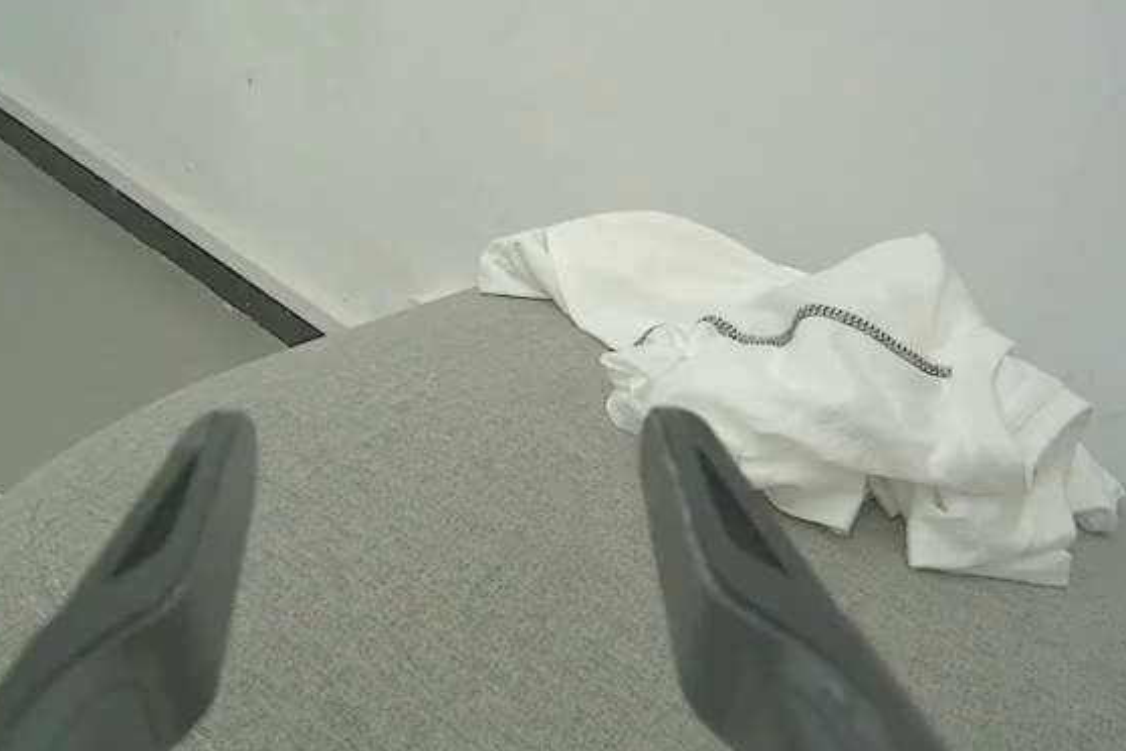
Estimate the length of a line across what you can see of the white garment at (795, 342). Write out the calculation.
Actual size ≈ 29.6 cm
Endpoints: (564, 224), (1117, 508)
Size in the image = √((1117 − 564)² + (508 − 224)²) = 622 px
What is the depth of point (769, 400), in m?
0.369
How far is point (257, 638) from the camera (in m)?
0.300
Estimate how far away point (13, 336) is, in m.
1.009
